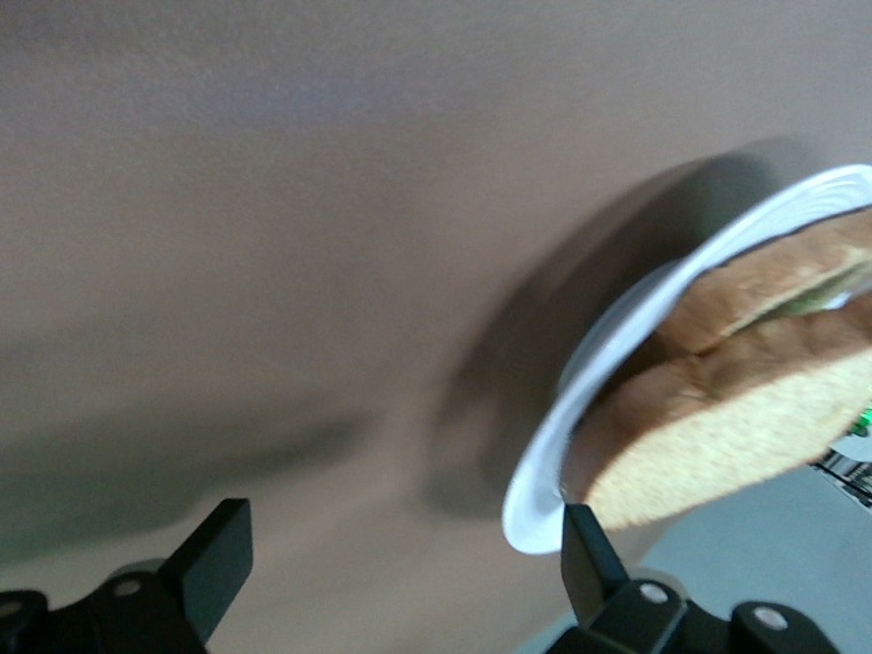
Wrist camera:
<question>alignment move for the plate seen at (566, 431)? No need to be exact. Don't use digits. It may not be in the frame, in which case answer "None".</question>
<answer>right fifty-seven millimetres, up twenty-three millimetres</answer>
